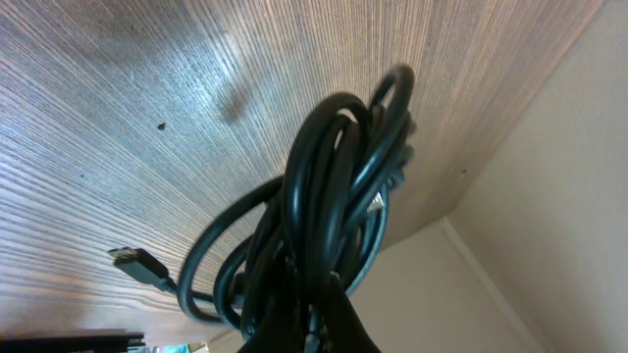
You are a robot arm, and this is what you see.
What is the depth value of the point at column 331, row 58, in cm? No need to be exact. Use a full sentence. From the viewpoint of this photo, the point at column 331, row 58 is 22 centimeters away.
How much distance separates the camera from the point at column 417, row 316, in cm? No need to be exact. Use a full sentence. From where the picture was taken, the point at column 417, row 316 is about 85 centimeters away.
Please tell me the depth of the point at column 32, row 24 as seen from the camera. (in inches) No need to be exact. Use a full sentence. Measured from the camera, the point at column 32, row 24 is 5 inches away.
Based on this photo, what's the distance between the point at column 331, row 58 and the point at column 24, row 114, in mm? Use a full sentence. From the point at column 331, row 58 to the point at column 24, row 114 it is 178 millimeters.
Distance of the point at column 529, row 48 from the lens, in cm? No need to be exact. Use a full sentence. The depth of the point at column 529, row 48 is 34 centimeters.
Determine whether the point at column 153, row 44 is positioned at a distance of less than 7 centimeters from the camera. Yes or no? no
